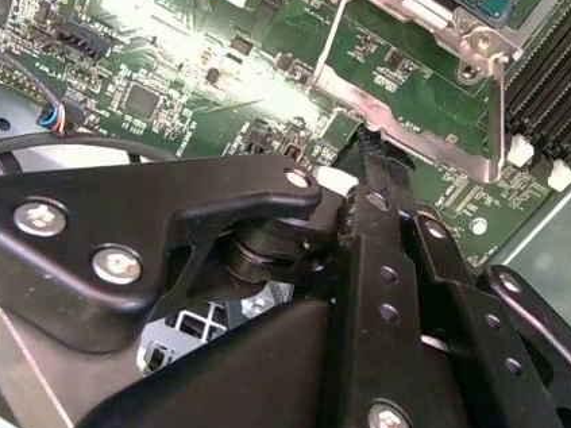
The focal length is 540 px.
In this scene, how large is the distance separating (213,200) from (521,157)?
137 millimetres

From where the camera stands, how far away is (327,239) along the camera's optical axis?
11.6 centimetres

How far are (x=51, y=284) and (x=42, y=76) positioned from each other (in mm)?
165

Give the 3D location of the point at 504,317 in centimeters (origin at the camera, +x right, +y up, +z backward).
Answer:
(4.0, -1.9, -9.6)

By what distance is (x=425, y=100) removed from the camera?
7.82 inches

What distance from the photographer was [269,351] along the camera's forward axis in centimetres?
7.4

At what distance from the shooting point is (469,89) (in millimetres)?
195

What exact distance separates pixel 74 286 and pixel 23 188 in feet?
0.061

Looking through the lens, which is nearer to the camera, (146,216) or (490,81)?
(146,216)

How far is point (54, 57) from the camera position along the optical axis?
0.662 feet

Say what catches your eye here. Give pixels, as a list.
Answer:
- cpu cover [440,150]

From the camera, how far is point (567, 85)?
0.189 m

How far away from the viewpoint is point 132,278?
0.233 ft

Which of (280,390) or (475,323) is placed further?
(475,323)

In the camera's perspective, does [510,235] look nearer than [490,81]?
No

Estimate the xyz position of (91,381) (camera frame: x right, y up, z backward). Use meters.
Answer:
(-0.023, -0.020, -0.067)

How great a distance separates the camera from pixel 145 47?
0.197 m
